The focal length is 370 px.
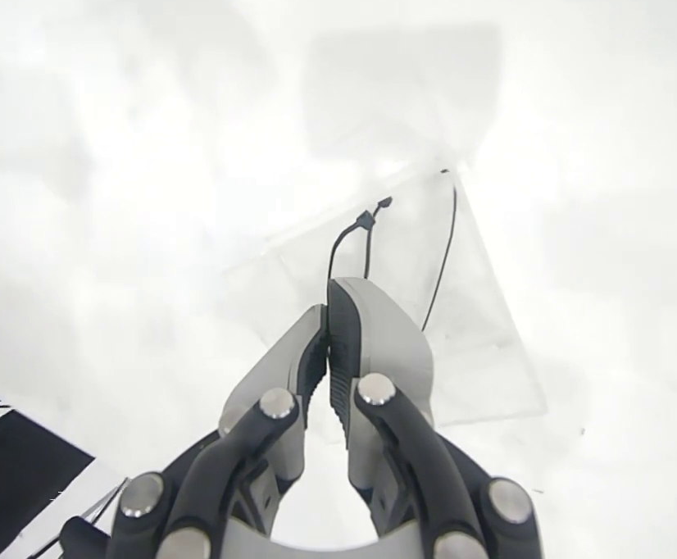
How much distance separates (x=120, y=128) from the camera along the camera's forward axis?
0.176 m

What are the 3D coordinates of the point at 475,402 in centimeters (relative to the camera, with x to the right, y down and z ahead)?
(6.7, 6.1, 17.8)

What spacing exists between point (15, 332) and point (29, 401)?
0.263 ft

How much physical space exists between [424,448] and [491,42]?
128mm

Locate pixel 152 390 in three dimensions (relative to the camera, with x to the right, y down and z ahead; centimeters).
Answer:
(-13.2, 7.9, 24.7)

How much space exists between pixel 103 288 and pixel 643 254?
270 mm

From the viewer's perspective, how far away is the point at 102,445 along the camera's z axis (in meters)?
0.298

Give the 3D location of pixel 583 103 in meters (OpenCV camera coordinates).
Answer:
(0.079, -0.056, 0.125)

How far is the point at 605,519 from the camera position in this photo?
18.2 cm

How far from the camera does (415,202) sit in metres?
0.151

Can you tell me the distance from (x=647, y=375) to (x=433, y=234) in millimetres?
104

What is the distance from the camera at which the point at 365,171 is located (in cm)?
15.2

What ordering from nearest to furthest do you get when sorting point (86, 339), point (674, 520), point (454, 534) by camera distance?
point (454, 534) → point (674, 520) → point (86, 339)

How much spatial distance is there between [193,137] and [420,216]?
108 millimetres

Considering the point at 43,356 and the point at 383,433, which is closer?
the point at 383,433

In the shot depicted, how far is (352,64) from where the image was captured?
0.458 feet

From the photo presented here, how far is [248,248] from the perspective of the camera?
18.2 cm

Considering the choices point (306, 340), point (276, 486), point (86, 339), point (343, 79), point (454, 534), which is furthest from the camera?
point (86, 339)

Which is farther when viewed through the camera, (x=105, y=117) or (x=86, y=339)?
(x=86, y=339)

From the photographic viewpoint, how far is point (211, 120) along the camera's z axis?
0.162 meters

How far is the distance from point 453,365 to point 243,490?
0.127 metres

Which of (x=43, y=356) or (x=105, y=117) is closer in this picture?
(x=105, y=117)

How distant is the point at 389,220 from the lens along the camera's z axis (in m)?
0.157
